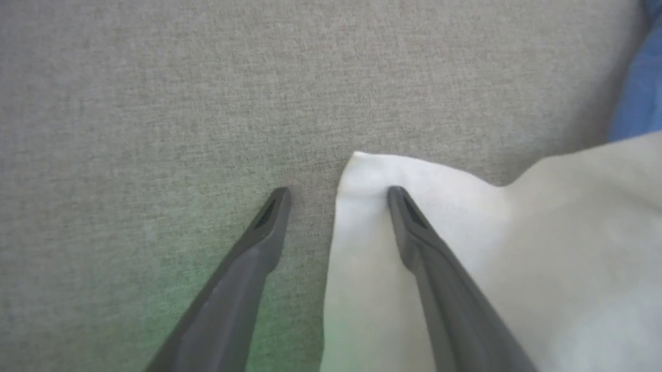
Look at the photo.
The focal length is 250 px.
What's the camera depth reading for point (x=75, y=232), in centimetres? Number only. 8.4
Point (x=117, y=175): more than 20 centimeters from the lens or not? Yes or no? no
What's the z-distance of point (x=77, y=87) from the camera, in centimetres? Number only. 9.1
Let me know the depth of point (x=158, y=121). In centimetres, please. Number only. 9.3
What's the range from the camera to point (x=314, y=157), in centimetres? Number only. 9.9
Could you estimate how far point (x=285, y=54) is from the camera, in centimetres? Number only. 10.4
